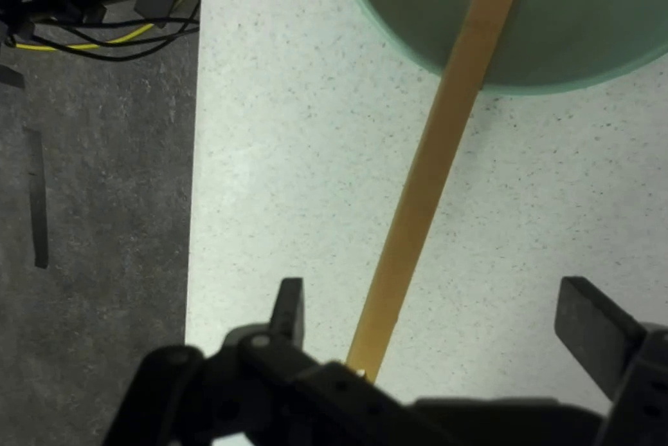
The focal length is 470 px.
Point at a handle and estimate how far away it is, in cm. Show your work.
Pixel: (416, 206)
Opposite edges: (406, 178), (442, 191)
Apparent span = √((442 − 406)² + (191 − 178)²) = 38 px
Real span ≈ 1.5 cm
Depth = focal length × real span / apparent span = 470 × 1.5 / 38 = 18.6 cm
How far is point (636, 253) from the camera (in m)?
0.330
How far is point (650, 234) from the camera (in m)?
0.322
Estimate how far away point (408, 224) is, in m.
0.189
